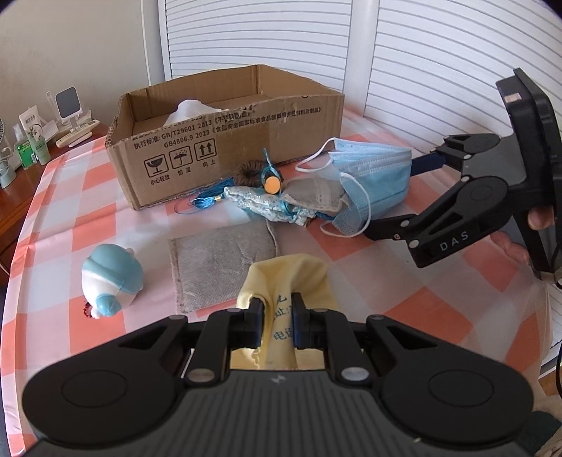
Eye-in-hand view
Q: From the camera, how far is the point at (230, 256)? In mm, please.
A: It's 184 mm away.
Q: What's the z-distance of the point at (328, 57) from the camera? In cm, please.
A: Close to 45.3 cm.
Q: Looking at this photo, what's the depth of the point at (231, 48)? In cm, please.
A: The camera is 57.9 cm from the point at (231, 48).
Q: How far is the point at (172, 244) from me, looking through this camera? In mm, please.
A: Close to 195 mm.
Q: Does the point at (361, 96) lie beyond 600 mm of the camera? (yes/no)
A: No.
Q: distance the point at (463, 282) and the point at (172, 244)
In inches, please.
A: About 9.6 in.
